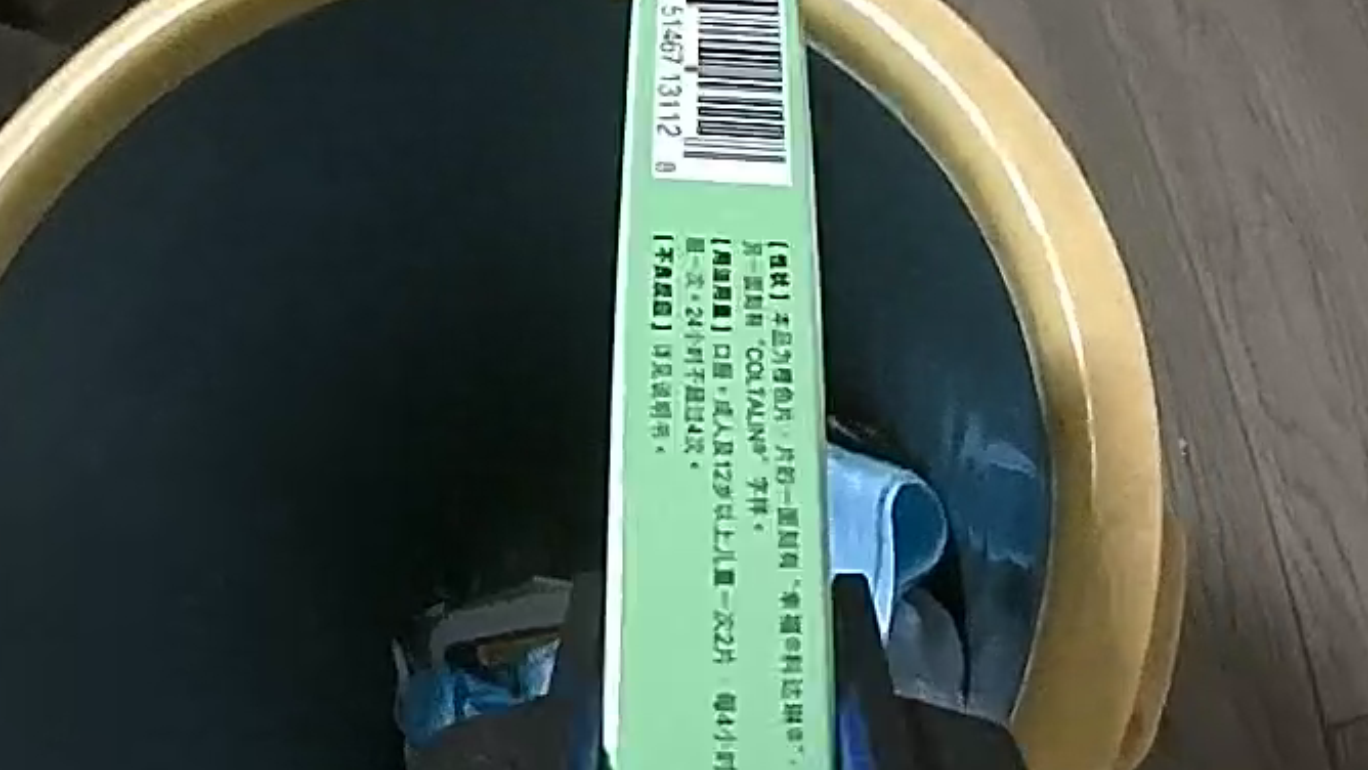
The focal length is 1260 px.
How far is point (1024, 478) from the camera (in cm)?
21.4
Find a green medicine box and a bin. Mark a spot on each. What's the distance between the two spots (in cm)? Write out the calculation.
Green medicine box: at (719, 414), depth ≈ 10.9 cm
Bin: at (84, 87), depth ≈ 25.4 cm
Offset across the image ≈ 15.5 cm
Depth offset = 25.4 - 10.9 = 14.5 cm
Distance = √(offset across the image² + depth offset²) = √(15.5² + 14.5²) = 21.2 cm
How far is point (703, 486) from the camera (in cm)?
10.5
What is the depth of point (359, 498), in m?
0.36
